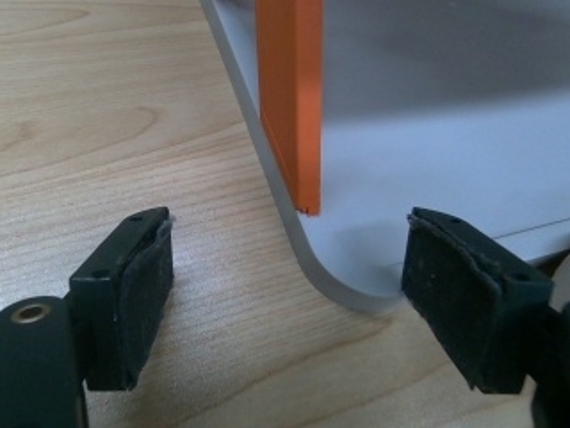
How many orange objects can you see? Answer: There is one orange object.
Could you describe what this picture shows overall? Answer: A close-up view shows a black gripper with its jaws open over a surface with a light wood grain. Between and beyond the jaws is a flat grey object with a rounded corner, and an orange bar-shaped piece sits near its edge.
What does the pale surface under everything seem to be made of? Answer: It seems to be made of wood, or a laminate with a wood-grain look.
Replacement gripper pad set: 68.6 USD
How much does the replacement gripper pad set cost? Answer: 68.6 USD
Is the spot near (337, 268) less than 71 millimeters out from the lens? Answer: no
